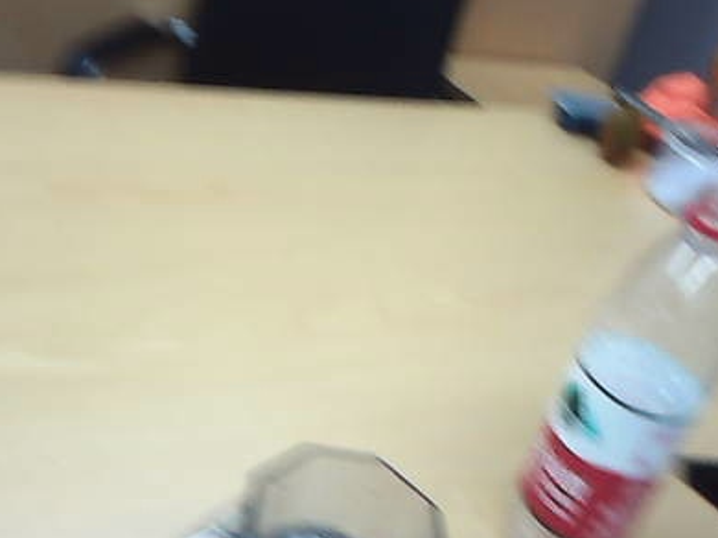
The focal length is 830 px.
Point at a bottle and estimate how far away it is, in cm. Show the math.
Pixel: (650, 358)
Opposite edges: (578, 348), (698, 413)
Size in pixels = √((698 - 578)² + (413 - 348)²) = 136 px
Actual size ≈ 6.6 cm
Distance from the camera = focal length × actual size / size in pixels = 830 × 6.6 / 136 = 40.3 cm
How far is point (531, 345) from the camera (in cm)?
68.7
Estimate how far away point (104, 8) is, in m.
1.545
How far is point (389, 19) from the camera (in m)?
1.514
